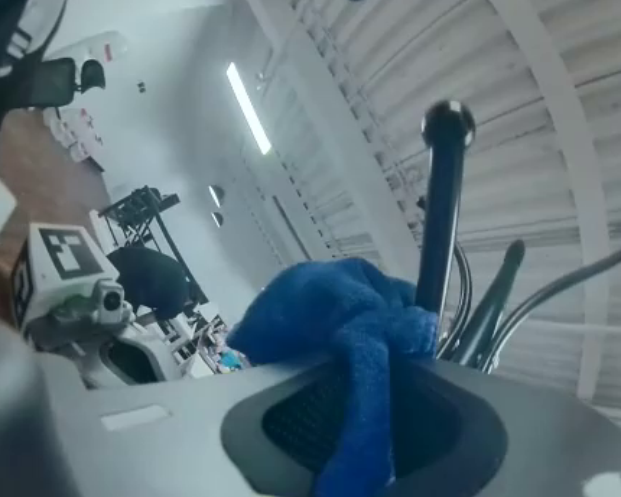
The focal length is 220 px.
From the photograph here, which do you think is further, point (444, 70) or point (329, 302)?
point (444, 70)

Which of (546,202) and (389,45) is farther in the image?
(389,45)

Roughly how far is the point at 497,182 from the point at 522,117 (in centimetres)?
46.8

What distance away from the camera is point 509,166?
0.971 meters

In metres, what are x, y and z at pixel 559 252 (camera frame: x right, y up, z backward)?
(1.707, -0.039, -0.895)

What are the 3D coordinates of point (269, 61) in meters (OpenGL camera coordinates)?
(-0.538, 1.913, -1.907)

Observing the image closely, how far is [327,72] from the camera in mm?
1700

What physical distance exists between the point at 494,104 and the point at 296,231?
3.171 m

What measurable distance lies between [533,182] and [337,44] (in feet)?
6.247

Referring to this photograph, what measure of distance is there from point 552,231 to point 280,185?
128.60 inches

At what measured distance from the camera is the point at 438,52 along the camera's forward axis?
94.2 centimetres

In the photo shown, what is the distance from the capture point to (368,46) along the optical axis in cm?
127.0

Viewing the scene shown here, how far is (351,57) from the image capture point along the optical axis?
143.1cm

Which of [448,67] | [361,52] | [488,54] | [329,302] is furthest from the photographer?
[361,52]

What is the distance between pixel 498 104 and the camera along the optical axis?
0.837m

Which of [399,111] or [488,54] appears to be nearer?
[488,54]

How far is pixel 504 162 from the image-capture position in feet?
3.222

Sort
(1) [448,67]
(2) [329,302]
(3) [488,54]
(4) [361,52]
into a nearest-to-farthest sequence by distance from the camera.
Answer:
(2) [329,302] → (3) [488,54] → (1) [448,67] → (4) [361,52]

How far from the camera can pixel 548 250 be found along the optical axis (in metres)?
0.966

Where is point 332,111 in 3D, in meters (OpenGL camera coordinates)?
(0.160, 1.312, -1.899)

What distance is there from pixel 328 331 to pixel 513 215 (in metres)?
1.729

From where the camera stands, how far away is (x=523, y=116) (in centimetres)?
75.1

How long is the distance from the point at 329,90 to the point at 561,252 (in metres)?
2.381
